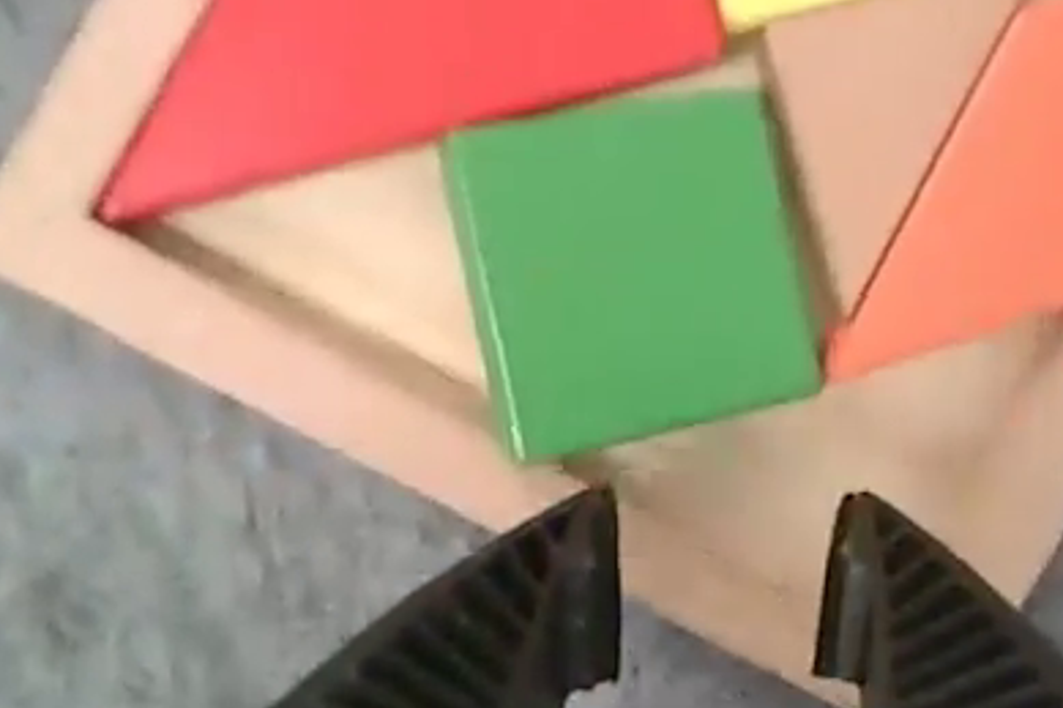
[request] Tell me the width of the green square in the real world. Use a full sentence.
[reply] Measured across, the green square comes to 1.4 inches.
[request] Roughly how far is the square wooden tray at (315,304) from the green square at (624,236) in the actual scene? Use a full sentence.
[reply] The estimated distance from the green square at (624,236) to the square wooden tray at (315,304) is 1.4 inches.
[request] Please report the distance between the lens and the square wooden tray. Use a full sentence.
[reply] In this image, the depth of the square wooden tray is roughly 5.6 inches.
